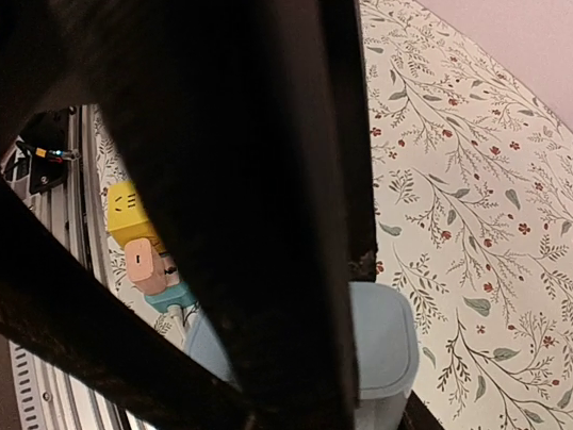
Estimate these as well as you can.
What's the depth of the spot at pixel (x=487, y=220) in this frame?
1. 606 mm
2. 393 mm
-> 2
What's the depth of the spot at pixel (x=520, y=266) in this frame?
1. 1048 mm
2. 612 mm
3. 358 mm
4. 1792 mm
-> 3
What's the depth of the spot at pixel (x=130, y=249) in this frame?
1. 323 mm
2. 572 mm
-> 1
What's the depth of the spot at pixel (x=485, y=133) in this frame?
1. 465 mm
2. 299 mm
-> 1
What's the depth of the spot at pixel (x=549, y=129) in this frame?
1. 465 mm
2. 215 mm
-> 1
What's the depth of the spot at pixel (x=552, y=394) in this frame?
1. 278 mm
2. 451 mm
-> 1
How far is the spot at pixel (x=130, y=249) to the spot at pixel (x=520, y=266)?
1. 420 mm
2. 1730 mm
3. 1079 mm
4. 673 mm
-> 1
How far off is the spot at pixel (x=533, y=300) from whoever took this picture?
1. 206 mm
2. 543 mm
3. 335 mm
4. 881 mm
-> 3
